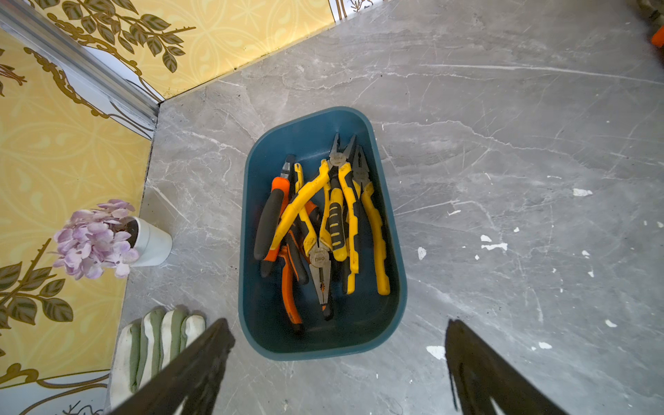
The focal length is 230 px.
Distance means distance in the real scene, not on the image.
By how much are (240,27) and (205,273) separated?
43.2 cm

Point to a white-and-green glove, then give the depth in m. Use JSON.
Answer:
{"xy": [158, 345], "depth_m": 0.304}

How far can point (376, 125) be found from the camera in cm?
33.5

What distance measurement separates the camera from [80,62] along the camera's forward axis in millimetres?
431

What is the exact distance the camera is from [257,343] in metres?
0.210

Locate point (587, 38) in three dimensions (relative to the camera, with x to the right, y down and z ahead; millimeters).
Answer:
(313, -188, 286)

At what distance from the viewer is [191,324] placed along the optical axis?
299 mm

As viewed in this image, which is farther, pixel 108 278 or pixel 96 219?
pixel 108 278

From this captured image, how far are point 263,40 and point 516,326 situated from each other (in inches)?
23.07

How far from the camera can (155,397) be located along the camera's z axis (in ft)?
0.200

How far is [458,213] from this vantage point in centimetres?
26.1

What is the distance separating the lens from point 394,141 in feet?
1.041

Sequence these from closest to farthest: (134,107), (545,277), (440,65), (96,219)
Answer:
(545,277)
(96,219)
(440,65)
(134,107)

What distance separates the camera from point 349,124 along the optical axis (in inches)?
11.52

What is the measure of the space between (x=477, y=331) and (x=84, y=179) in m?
0.632

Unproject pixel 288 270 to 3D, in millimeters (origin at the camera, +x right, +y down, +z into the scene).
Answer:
(-52, 74, 264)

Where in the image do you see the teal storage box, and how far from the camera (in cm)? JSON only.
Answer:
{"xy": [325, 353], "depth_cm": 19.1}

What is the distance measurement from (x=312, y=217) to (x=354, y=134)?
11.5 centimetres

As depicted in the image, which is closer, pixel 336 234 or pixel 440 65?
pixel 336 234
